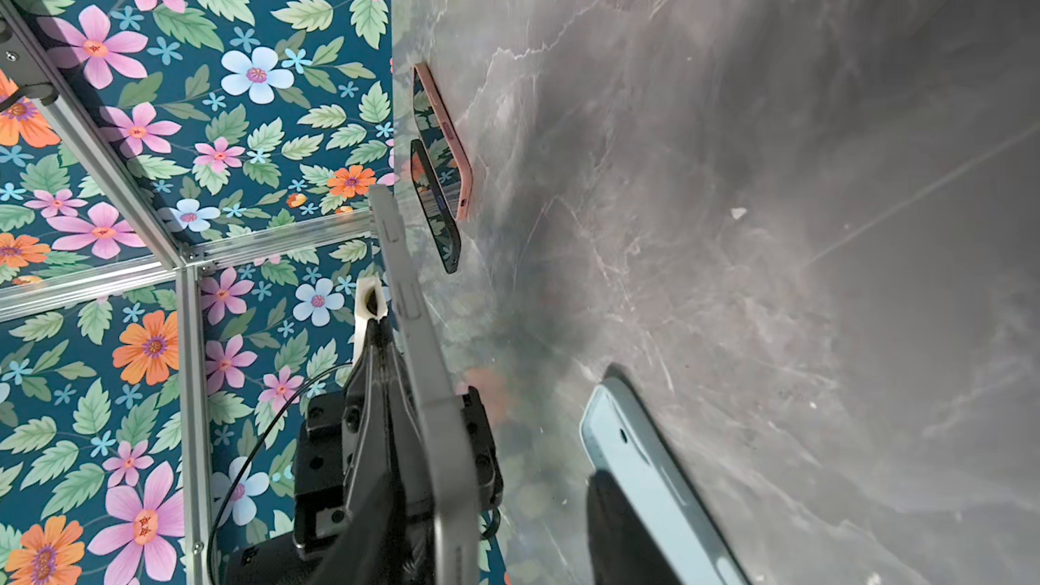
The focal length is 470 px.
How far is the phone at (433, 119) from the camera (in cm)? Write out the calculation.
True size ≈ 16.4 cm
Opposite edges: (414, 67), (467, 211)
Size in the image = √((467 − 414)² + (211 − 67)²) = 153 px
Distance from the camera = focal length × true size / size in the image = 470 × 16.4 / 153 = 50.4 cm
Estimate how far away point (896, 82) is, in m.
0.11
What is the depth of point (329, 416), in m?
0.25
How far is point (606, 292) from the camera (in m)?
0.25
